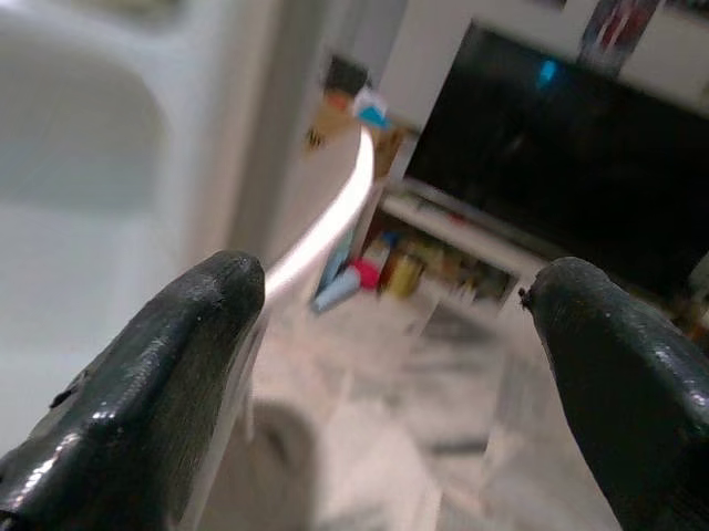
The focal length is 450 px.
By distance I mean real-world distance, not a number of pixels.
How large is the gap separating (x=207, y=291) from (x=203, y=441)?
0.085ft

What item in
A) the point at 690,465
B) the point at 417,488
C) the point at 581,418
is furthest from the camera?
the point at 417,488

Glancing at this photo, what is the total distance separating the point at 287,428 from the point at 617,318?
1.016m

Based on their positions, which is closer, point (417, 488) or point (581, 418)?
point (581, 418)

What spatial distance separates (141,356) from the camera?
0.062 meters

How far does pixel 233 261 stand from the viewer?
0.304ft

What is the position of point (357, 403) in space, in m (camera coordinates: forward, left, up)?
(1.139, -0.007, -0.363)

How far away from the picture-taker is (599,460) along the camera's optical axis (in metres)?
0.075

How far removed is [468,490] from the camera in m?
1.031

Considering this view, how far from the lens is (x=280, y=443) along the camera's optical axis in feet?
3.163

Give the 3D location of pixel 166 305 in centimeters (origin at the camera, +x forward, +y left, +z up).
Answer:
(7.1, 2.9, -0.7)

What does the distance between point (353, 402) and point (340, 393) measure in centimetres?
4.0

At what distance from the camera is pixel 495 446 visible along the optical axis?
3.882 feet

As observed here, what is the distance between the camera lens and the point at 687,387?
59 mm

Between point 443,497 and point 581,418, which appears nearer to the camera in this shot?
point 581,418

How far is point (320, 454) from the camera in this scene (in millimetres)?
976

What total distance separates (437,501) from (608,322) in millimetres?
1054

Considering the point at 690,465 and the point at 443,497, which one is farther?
the point at 443,497

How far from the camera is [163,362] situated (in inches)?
2.45

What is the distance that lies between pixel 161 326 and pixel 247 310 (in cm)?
2.8

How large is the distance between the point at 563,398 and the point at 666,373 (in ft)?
0.096

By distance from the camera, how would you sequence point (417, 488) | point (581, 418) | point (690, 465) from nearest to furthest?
point (690, 465), point (581, 418), point (417, 488)

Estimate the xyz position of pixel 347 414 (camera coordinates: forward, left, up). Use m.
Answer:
(1.095, 0.018, -0.376)
